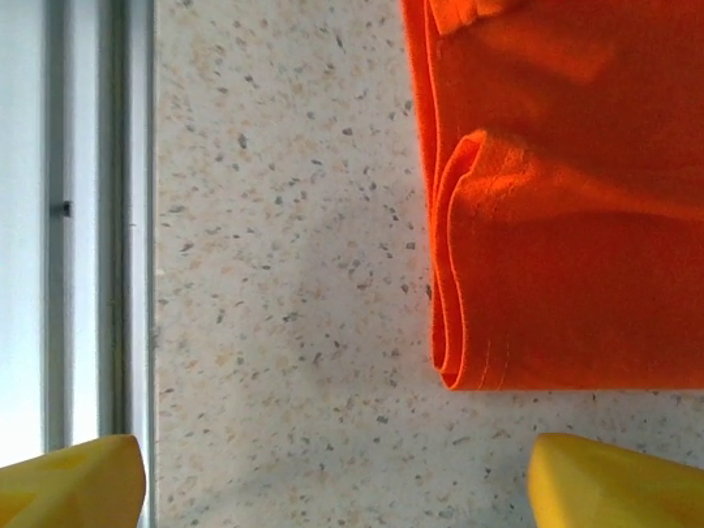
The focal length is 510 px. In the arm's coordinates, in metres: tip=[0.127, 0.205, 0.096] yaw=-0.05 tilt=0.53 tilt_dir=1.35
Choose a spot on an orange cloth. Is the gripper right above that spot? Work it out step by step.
Orange cloth: at (579, 110)
Spot straight below the gripper: (310, 384)
Error right in the picture ≈ 0.098 m
Error up in the picture ≈ 0.098 m
Picture right, in the arm's axes = (cos(yaw), sin(yaw)) = (cos(-0.05), sin(-0.05)) = (0.999, -0.050)
Picture up, in the arm's axes = (-sin(yaw), cos(yaw)) = (0.050, 0.999)
Move = error right × picture right + error up × picture up = 0.098 × (0.999, -0.050) + 0.098 × (0.050, 0.999) = (0.103, 0.093) m
New position = tip + move = (0.127, 0.205) + (0.103, 0.093) = (0.230, 0.298) m
Length of the move = √(0.103² + 0.093²) = 0.139 m
Lined up (within 0.02 m)? 0.139 ≥ 0.02, so no
